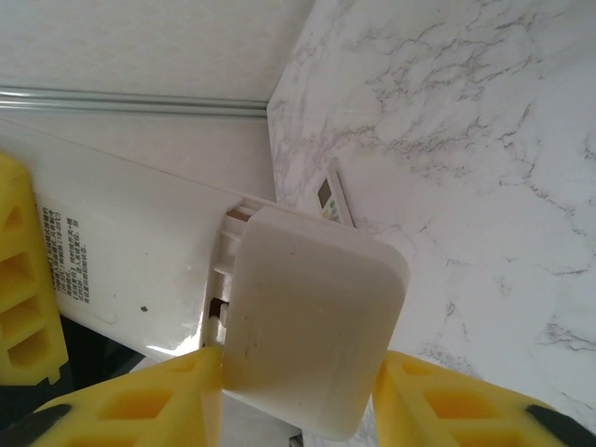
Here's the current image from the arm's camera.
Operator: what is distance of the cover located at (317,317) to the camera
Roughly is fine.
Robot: 8 centimeters.
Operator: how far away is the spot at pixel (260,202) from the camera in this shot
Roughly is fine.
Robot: 9 centimeters.
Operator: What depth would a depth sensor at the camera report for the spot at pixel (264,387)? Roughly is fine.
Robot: 9 centimeters.
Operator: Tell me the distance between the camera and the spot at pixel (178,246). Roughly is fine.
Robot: 8 centimeters.
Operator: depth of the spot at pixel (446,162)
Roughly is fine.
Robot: 29 centimeters.
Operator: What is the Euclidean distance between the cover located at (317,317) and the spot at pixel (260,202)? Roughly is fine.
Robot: 3 centimeters.
